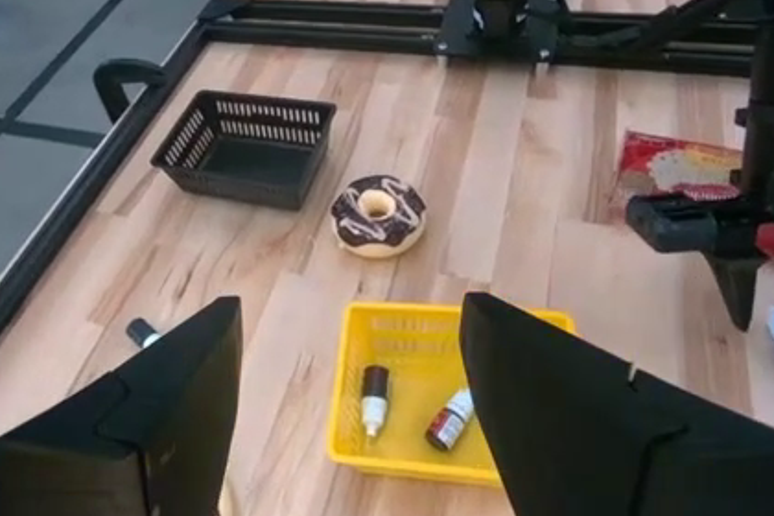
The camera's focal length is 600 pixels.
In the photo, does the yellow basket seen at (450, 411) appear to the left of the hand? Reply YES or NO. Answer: NO
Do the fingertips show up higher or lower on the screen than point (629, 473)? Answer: Higher
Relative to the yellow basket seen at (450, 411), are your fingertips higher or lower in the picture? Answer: Higher
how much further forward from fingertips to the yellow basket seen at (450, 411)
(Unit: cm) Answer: Approximately 24.1 centimetres
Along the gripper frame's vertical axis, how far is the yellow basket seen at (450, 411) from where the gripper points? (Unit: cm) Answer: Down: 21.1 centimetres
